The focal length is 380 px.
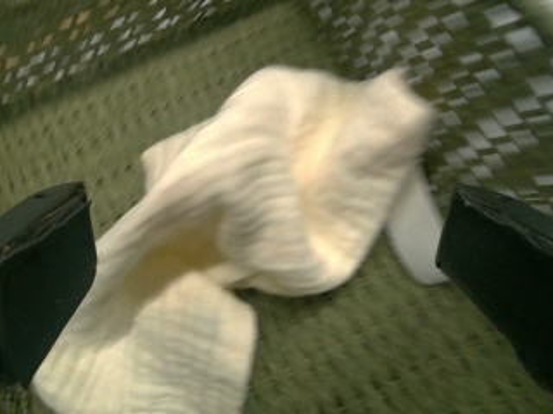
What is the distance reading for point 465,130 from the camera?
0.559 ft

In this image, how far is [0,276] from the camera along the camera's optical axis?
57mm

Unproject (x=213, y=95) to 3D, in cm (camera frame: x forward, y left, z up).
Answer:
(24.4, 4.2, 7.3)

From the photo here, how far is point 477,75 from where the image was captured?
0.498ft

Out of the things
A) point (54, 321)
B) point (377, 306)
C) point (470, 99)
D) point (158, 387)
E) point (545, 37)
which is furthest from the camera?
point (377, 306)

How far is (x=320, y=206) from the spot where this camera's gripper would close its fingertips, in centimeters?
8.5

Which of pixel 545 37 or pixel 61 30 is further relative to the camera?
pixel 61 30

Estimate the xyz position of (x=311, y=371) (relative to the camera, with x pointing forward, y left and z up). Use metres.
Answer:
(0.194, -0.018, -0.084)

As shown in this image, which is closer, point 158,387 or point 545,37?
point 545,37

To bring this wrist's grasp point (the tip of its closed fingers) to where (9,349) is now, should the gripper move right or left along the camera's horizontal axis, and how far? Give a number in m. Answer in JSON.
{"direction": "left", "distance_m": 0.044}

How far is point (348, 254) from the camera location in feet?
0.66

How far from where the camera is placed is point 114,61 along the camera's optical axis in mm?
253

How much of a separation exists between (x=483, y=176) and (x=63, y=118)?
0.817ft

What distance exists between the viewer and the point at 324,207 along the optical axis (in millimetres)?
194

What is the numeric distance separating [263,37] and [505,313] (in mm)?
233

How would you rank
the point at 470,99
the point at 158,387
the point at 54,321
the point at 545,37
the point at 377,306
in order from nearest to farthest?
the point at 54,321 → the point at 545,37 → the point at 470,99 → the point at 158,387 → the point at 377,306

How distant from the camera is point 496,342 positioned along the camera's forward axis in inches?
7.74

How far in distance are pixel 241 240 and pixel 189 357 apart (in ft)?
0.21

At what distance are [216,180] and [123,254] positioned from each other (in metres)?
0.05

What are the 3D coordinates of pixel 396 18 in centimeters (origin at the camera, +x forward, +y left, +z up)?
(17.8, -5.5, 8.7)

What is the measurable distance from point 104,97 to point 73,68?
3.0cm

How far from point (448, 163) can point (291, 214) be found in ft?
0.27

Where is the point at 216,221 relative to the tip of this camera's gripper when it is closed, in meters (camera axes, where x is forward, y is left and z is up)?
(0.056, 0.027, -0.005)

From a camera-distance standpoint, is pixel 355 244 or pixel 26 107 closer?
pixel 355 244

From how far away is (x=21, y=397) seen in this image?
187 mm

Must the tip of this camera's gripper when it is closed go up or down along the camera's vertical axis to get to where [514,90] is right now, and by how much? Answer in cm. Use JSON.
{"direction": "up", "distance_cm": 4.4}

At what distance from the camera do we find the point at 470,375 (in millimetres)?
192
